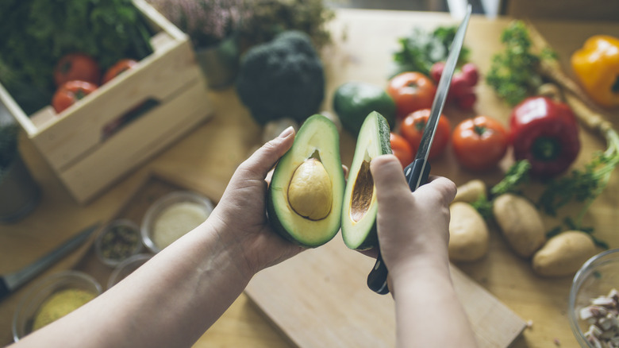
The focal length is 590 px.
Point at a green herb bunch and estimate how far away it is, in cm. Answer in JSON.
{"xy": [516, 65], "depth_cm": 78.0}
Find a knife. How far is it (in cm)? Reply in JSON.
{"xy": [424, 145], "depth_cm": 51.6}
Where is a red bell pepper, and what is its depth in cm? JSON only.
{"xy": [544, 135], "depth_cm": 68.9}
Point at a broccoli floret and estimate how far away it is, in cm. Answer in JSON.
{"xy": [282, 79], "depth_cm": 73.3}
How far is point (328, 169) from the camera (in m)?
0.534
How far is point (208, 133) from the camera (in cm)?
79.8
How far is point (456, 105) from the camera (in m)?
0.780
